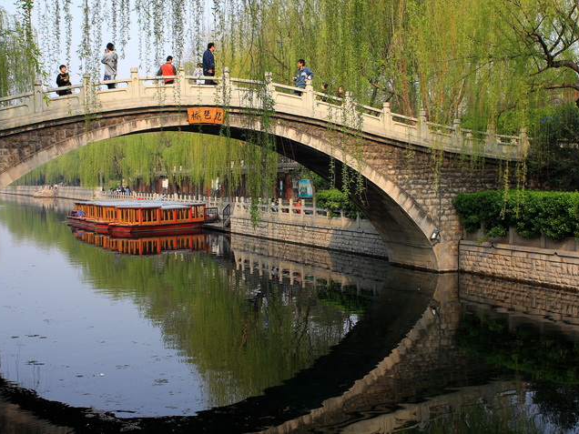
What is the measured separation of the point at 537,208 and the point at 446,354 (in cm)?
483

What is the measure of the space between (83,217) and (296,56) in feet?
59.2

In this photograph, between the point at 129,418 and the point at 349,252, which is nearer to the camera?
the point at 129,418

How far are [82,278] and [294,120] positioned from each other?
266 inches

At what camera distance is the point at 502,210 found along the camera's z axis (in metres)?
13.0

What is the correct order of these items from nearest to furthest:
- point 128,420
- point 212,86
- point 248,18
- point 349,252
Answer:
point 128,420
point 248,18
point 212,86
point 349,252

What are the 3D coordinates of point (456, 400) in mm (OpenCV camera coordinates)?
(1924, 2118, 7296)

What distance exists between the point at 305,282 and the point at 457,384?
24.1 feet

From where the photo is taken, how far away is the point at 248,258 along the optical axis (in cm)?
1913

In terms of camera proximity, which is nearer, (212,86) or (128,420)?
(128,420)

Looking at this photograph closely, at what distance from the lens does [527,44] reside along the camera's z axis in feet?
39.0

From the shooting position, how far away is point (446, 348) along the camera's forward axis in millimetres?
9459

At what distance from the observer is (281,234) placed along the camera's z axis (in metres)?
22.5

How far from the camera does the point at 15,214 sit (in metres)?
40.0

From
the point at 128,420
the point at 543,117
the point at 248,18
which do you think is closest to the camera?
the point at 128,420

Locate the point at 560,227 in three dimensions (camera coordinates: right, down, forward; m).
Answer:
(5.16, 0.19, 12.06)

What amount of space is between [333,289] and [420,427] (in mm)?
7398

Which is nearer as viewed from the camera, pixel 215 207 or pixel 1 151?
pixel 1 151

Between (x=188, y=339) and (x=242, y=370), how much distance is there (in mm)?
1779

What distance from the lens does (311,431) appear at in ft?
21.5

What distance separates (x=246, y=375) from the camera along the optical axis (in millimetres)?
8204

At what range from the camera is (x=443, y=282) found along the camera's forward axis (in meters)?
14.1

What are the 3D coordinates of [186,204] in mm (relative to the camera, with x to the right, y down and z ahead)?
(-4749, -586, 29113)
